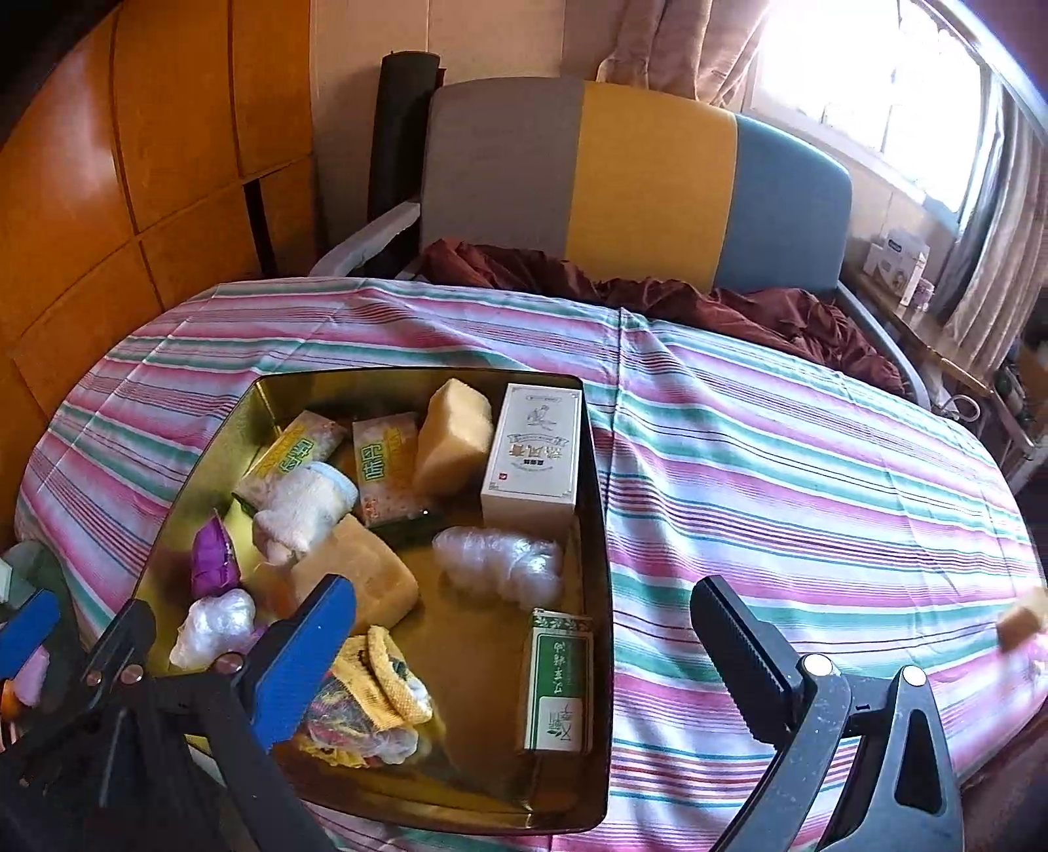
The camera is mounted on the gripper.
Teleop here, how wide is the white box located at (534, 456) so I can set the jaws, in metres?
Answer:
~0.050 m
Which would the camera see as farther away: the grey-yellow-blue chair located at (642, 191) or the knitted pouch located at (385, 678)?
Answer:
the grey-yellow-blue chair
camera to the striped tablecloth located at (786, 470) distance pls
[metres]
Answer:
~0.307 m
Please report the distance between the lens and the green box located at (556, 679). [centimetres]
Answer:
~16.1 cm
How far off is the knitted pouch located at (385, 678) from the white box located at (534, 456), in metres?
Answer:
~0.143 m
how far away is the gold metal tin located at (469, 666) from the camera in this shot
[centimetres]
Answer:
~20.0 cm
